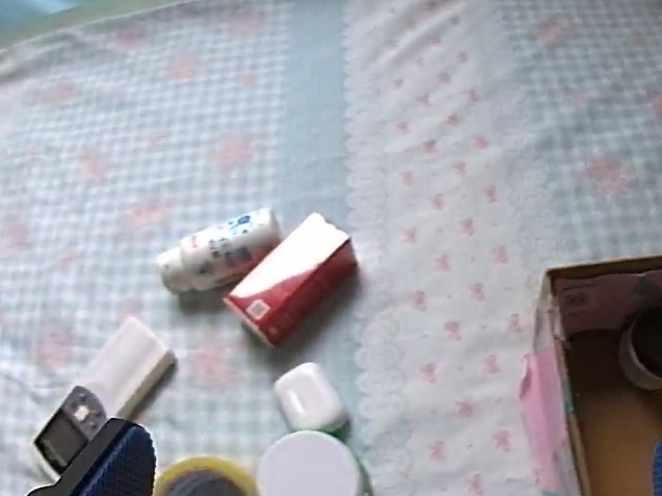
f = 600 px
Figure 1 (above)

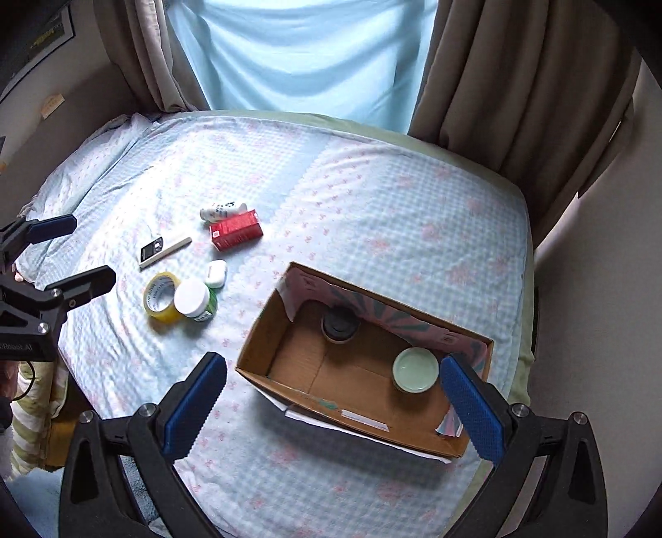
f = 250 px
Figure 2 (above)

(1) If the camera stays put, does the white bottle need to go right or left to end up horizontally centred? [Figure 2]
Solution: right
